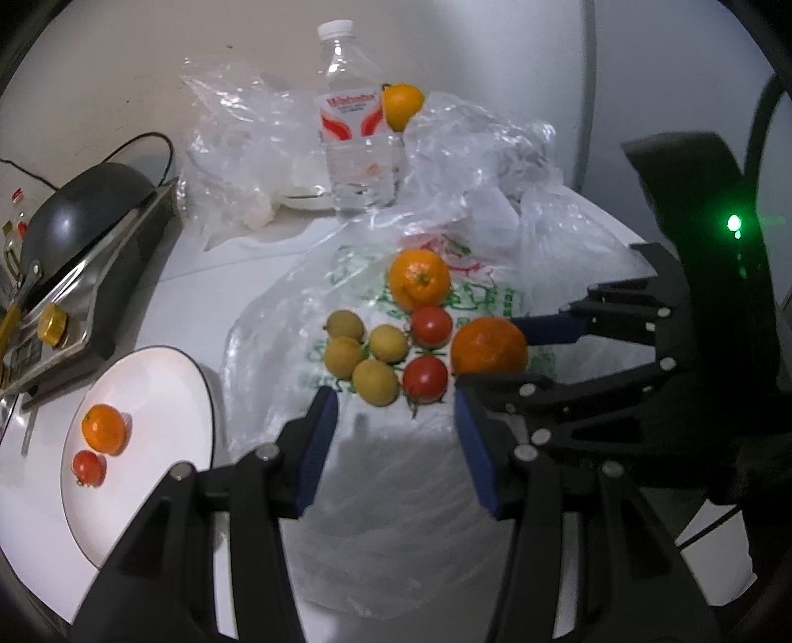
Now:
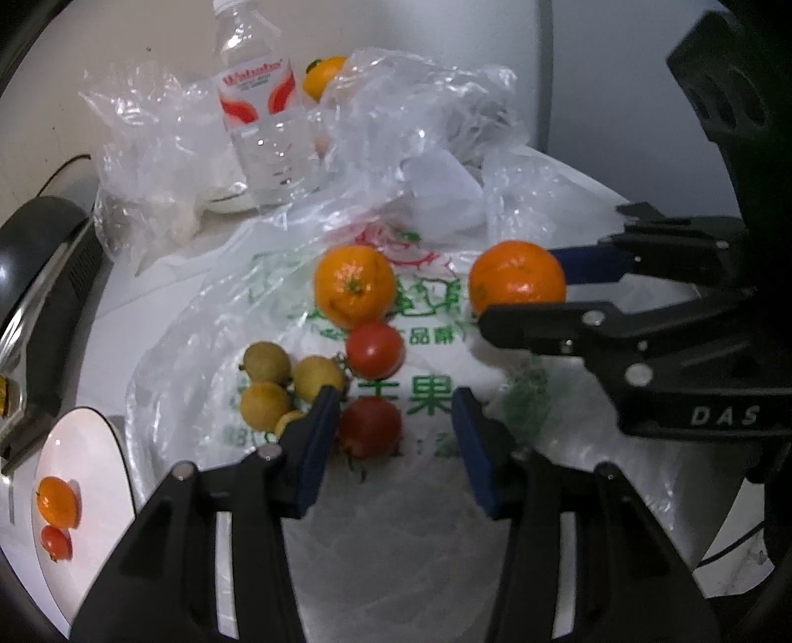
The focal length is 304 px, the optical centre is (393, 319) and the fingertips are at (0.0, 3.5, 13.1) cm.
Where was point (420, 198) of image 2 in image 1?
[475, 221]
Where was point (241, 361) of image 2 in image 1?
[324, 323]
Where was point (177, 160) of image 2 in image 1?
[271, 157]
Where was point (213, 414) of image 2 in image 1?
[293, 361]
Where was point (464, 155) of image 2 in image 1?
[509, 189]
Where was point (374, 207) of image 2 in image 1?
[441, 224]
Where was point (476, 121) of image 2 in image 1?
[521, 166]
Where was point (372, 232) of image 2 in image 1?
[435, 242]
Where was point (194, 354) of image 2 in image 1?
[283, 315]
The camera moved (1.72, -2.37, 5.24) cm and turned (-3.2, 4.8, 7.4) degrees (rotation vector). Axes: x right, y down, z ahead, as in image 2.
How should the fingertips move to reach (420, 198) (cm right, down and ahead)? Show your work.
In image 1: (475, 221)
Lens distortion: too large to triangulate
Depth by eye ≈ 15.3 cm
Right of the camera ≈ 1.5 cm
Down from the camera ≈ -6.5 cm
From the fingertips = (right, down, depth) − fingertips = (1.5, -6.5, 15.3) − (0.0, 3.5, 13.1) = (1.5, -10.0, 2.2) cm
Is that point where the fingertips would close? no
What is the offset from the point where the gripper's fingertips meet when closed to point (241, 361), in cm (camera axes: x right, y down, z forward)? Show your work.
In image 1: (324, 323)
Lens distortion: too large to triangulate
Depth by eye ≈ 15.3 cm
Right of the camera ≈ -8.5 cm
Down from the camera ≈ 2.3 cm
From the fingertips = (right, down, depth) − fingertips = (-8.5, 2.3, 15.3) − (0.0, 3.5, 13.1) = (-8.5, -1.2, 2.2) cm
Is that point where the fingertips would close? no
